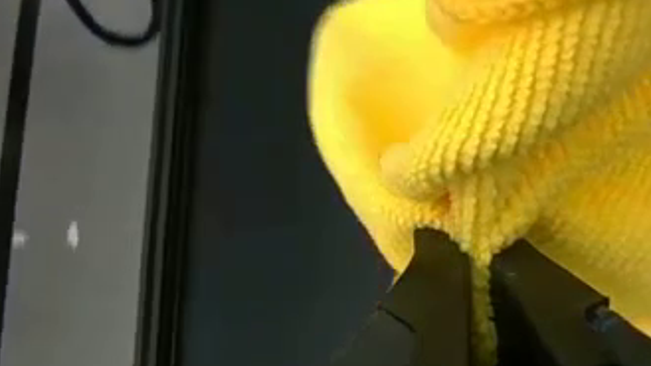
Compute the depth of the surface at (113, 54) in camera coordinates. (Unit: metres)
1.709 m
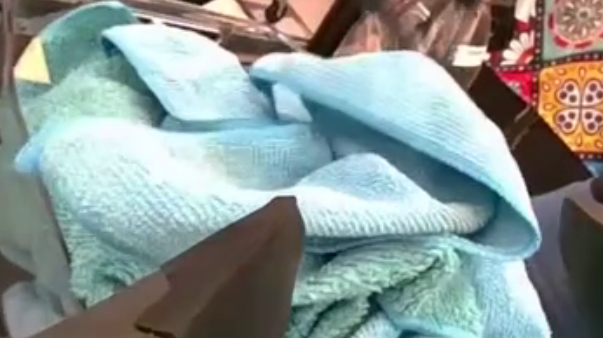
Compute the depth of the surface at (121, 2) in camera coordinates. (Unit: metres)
0.282 m
